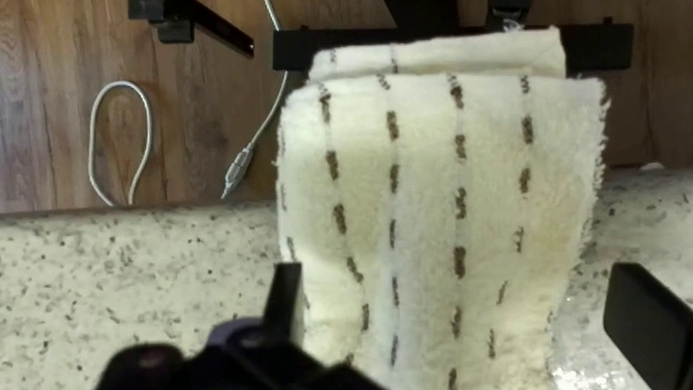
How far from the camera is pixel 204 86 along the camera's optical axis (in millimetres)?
1177

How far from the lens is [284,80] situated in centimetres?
113.3

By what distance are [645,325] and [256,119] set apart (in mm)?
1064

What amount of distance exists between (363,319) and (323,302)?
1.6 cm

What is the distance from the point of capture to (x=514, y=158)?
0.557 ft

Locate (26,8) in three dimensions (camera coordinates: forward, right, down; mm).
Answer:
(1254, -702, -408)

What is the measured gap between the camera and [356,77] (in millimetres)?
181

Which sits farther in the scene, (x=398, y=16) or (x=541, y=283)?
(x=398, y=16)

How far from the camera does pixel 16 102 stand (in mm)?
1265

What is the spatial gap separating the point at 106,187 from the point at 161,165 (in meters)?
0.141

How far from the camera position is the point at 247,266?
0.734ft

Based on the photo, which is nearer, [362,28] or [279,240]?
[279,240]

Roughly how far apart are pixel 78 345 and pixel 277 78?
0.941m

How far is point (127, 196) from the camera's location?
122.5cm

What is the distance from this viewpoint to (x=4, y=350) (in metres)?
0.249

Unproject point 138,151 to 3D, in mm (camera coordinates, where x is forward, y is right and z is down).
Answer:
(1216, -448, -93)

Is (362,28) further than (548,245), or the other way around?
(362,28)
